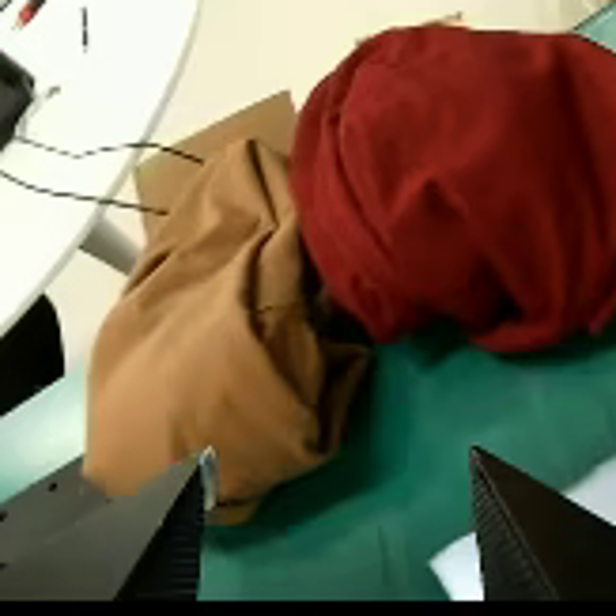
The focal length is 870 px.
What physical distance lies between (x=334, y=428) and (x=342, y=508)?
0.040m

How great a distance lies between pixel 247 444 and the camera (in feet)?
1.326

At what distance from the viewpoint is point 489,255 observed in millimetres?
371

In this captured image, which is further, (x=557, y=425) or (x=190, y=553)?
(x=557, y=425)

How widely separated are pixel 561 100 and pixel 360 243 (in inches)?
4.21

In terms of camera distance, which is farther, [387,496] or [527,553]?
[387,496]

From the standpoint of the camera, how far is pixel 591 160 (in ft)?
1.245

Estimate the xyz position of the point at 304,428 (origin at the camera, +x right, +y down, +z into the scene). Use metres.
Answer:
(-0.002, 0.056, 0.400)

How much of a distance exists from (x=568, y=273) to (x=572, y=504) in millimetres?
245

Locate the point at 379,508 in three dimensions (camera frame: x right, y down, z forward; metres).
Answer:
(0.034, 0.096, 0.414)

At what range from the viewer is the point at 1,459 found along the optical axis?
0.662 meters

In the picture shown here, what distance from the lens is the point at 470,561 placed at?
0.366m

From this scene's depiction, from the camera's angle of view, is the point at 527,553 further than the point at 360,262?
No

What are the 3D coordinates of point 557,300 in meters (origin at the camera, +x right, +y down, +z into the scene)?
(0.105, -0.003, 0.368)

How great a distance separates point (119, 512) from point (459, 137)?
0.286 meters

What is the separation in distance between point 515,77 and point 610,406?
14.9 cm

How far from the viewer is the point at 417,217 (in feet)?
1.239

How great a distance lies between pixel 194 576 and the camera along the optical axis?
0.149 meters

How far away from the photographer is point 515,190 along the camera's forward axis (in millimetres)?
370

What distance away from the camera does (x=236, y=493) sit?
1.378 ft

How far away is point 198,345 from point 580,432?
178 millimetres
